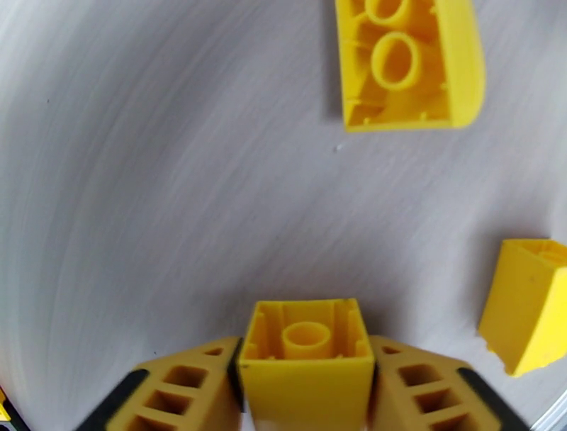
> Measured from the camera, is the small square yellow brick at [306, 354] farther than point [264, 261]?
No.
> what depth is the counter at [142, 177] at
8.5 centimetres.
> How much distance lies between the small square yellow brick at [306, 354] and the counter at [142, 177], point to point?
7.1 centimetres.
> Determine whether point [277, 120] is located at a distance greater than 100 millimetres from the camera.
No.
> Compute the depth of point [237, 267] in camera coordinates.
8.9 centimetres.
